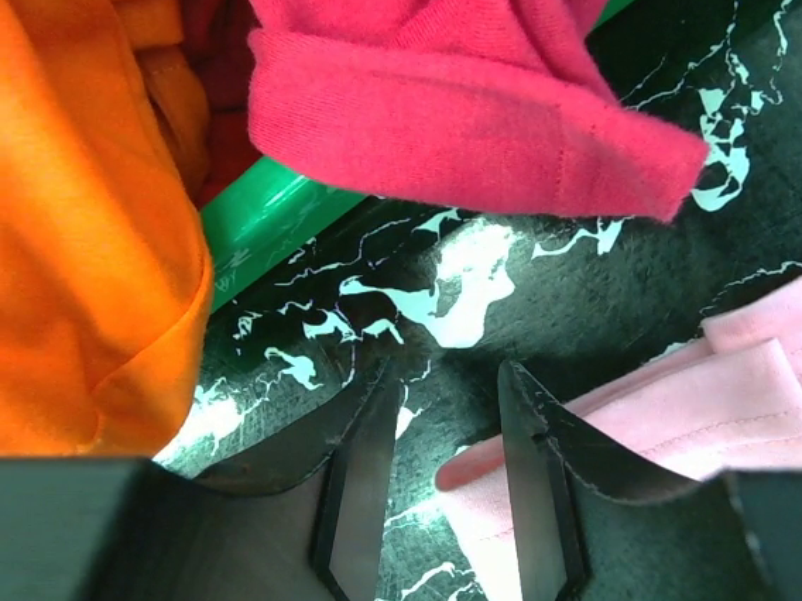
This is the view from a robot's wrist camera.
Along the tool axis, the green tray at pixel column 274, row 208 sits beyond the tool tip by 0.7 centimetres.
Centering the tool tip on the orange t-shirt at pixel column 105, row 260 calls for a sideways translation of 6.1 centimetres left.
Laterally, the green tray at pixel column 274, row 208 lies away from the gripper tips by 3.5 centimetres left.
